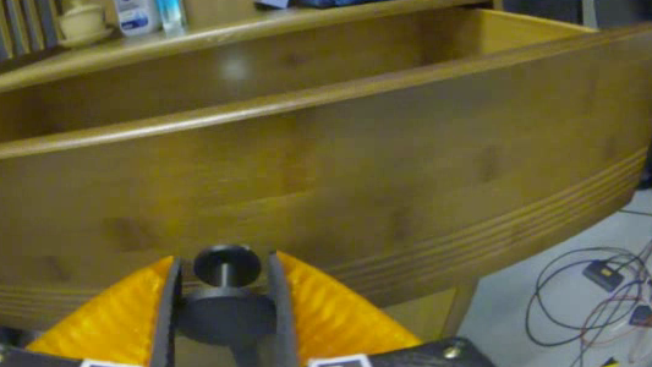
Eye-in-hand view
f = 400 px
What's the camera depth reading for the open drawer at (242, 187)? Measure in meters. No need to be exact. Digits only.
0.15
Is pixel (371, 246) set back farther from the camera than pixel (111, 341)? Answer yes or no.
yes
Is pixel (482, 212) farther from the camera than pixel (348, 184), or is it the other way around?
pixel (482, 212)
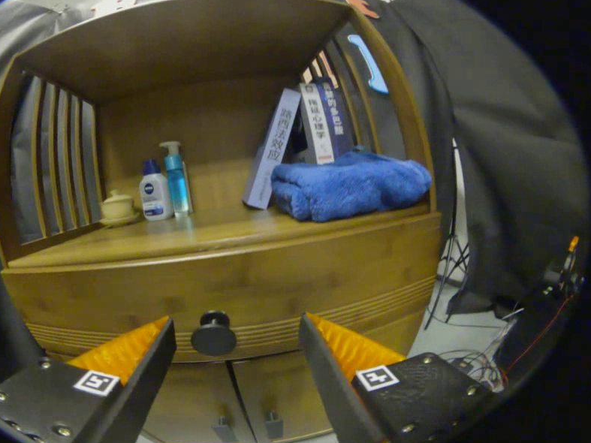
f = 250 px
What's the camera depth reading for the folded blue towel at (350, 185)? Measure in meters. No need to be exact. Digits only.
0.24
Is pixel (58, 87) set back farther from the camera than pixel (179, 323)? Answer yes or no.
yes
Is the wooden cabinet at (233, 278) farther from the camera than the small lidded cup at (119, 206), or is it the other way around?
small lidded cup
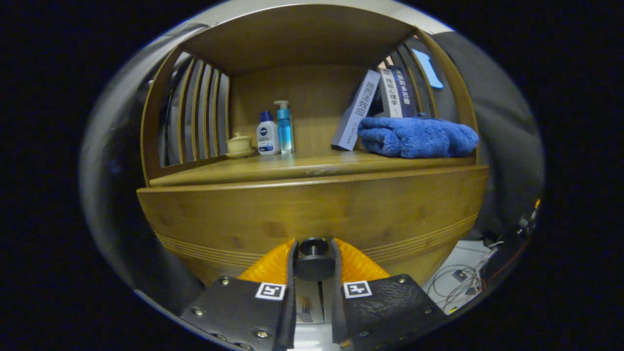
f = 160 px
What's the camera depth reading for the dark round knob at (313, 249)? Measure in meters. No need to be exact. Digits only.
0.13
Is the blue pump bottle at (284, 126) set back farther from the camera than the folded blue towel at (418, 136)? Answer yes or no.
yes
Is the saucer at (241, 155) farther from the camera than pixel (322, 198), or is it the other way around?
saucer at (241, 155)
